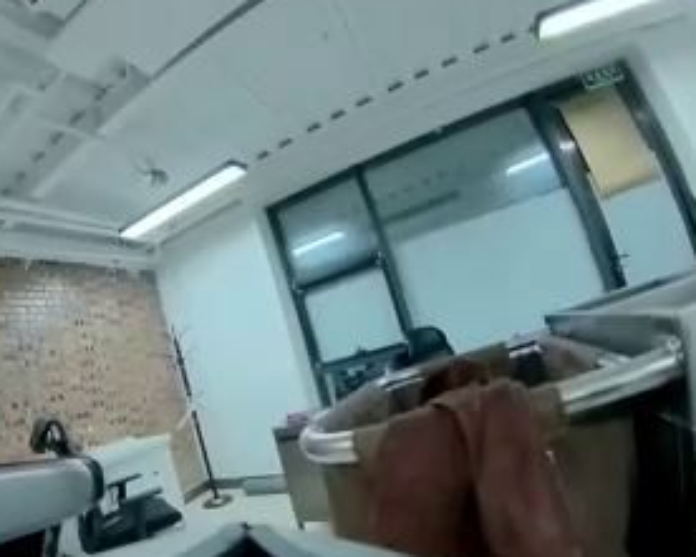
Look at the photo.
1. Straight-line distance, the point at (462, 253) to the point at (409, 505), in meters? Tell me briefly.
Roughly 3.3 metres.
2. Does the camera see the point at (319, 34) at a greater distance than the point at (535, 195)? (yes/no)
No.
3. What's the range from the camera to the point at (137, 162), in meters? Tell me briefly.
Somewhere near 2.4 metres.
